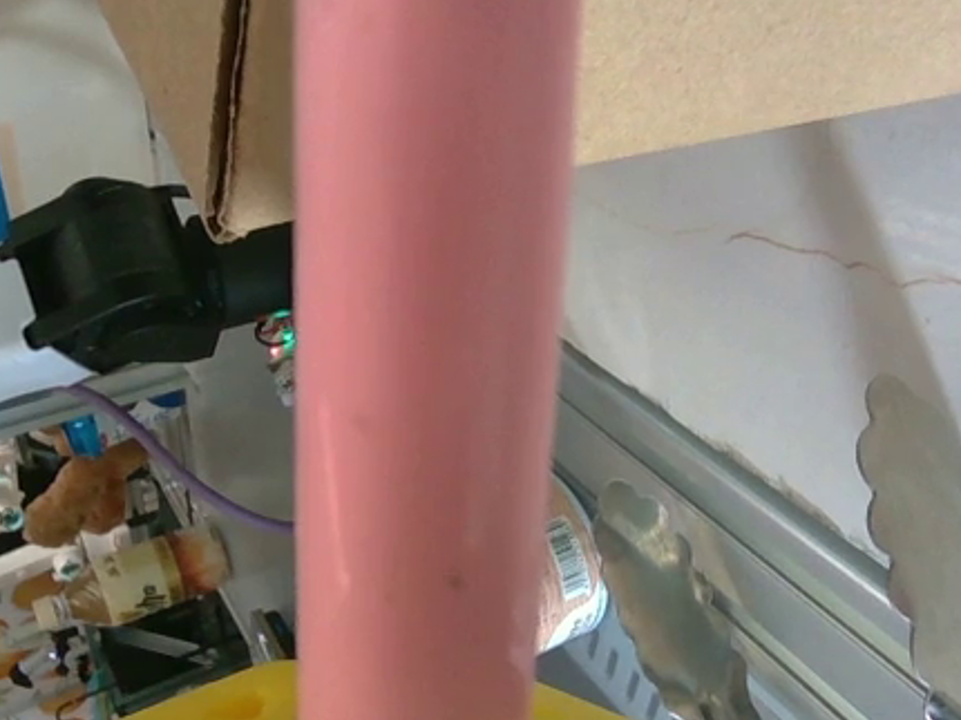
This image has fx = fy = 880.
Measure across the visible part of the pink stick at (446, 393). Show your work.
Physical span ≈ 1.4 cm
Endpoints: (300, 393), (553, 393)
Span in the image = 553 − 300 = 253 px
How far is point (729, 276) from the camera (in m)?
0.24
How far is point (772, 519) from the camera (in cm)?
25.1
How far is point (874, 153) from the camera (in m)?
0.20
